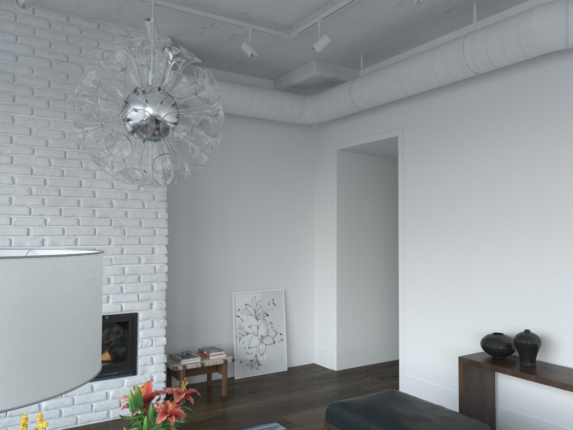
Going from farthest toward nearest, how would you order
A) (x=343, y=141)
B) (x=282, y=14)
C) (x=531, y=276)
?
1. (x=343, y=141)
2. (x=282, y=14)
3. (x=531, y=276)

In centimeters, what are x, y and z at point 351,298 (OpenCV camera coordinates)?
(74, 94, 560)

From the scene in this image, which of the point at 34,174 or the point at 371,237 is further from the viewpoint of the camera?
the point at 371,237

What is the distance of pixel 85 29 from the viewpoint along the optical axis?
3.96 meters

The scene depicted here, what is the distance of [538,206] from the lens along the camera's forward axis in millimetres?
3555

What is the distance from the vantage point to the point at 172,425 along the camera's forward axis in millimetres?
1720

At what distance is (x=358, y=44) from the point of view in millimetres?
4517

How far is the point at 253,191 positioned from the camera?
17.8 ft

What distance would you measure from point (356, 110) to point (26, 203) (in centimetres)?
297

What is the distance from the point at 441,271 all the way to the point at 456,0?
216 centimetres

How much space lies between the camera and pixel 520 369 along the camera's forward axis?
3.25 meters

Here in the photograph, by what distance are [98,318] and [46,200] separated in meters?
3.32

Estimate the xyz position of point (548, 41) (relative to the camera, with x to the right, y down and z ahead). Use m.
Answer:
(1.66, -1.10, 3.15)

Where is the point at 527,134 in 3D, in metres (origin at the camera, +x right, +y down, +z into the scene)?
(1.77, -0.59, 3.63)

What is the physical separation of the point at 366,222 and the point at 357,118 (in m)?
1.23

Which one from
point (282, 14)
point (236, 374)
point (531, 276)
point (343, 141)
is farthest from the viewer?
point (343, 141)

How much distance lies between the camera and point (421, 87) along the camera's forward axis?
4.06m

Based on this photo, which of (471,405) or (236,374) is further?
(236,374)

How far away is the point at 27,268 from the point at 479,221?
149 inches

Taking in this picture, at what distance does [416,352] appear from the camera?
177 inches

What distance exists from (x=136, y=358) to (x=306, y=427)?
1.49m

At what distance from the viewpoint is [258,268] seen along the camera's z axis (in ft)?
17.8
